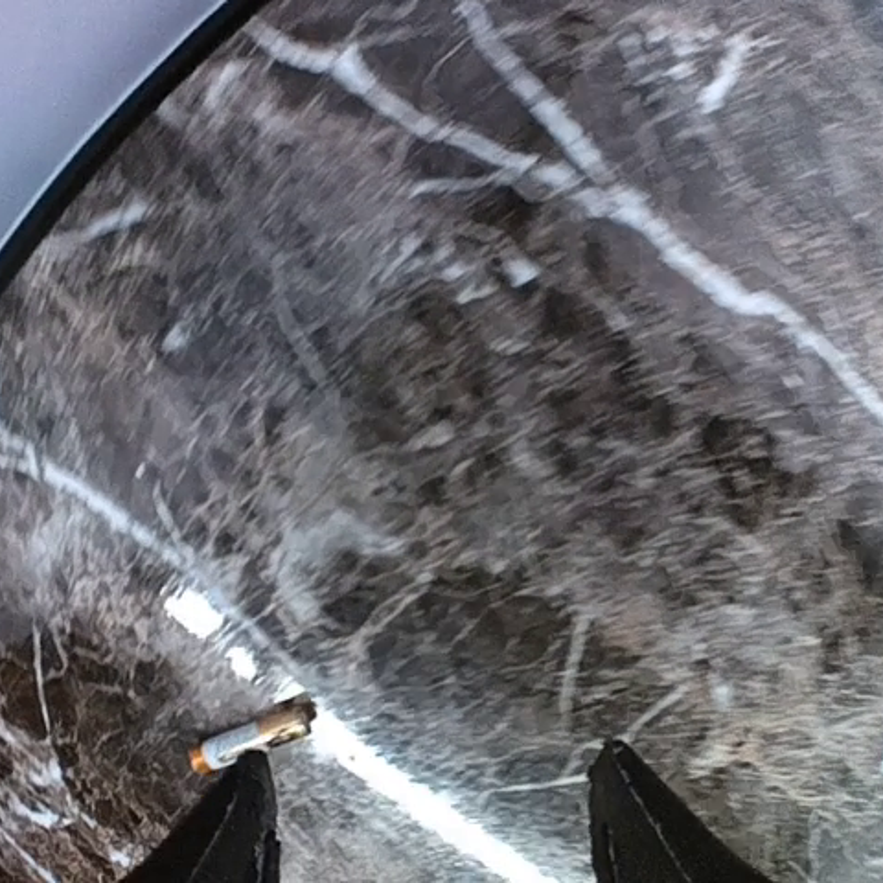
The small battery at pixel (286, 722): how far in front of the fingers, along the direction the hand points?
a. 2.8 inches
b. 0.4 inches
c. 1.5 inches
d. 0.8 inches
a
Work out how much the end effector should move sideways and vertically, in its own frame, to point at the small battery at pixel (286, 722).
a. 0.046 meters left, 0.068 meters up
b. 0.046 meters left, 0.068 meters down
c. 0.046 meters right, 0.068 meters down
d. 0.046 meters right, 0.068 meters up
b
